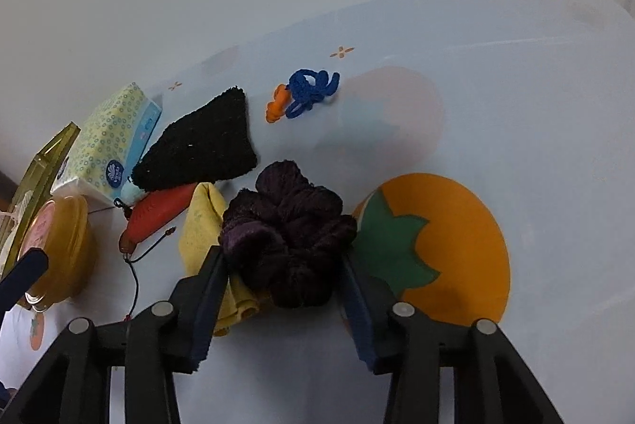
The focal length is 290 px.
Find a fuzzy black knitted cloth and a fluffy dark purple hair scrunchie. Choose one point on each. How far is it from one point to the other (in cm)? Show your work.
Fuzzy black knitted cloth: pixel (201, 150), depth ≈ 21.5 cm
Fluffy dark purple hair scrunchie: pixel (289, 231), depth ≈ 11.9 cm
Difference across the image ≈ 7.6 cm
Depth difference = 21.5 - 11.9 = 9.6 cm
Straight-line distance = sqrt(difference across the image^2 + depth difference^2) = sqrt(7.6^2 + 9.6^2) = 12.2 cm
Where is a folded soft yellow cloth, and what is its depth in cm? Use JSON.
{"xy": [201, 226], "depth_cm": 14.1}
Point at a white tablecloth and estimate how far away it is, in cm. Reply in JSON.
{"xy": [514, 79], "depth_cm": 14.9}
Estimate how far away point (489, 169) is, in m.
0.13
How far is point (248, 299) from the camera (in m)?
0.11
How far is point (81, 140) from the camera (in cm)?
25.3
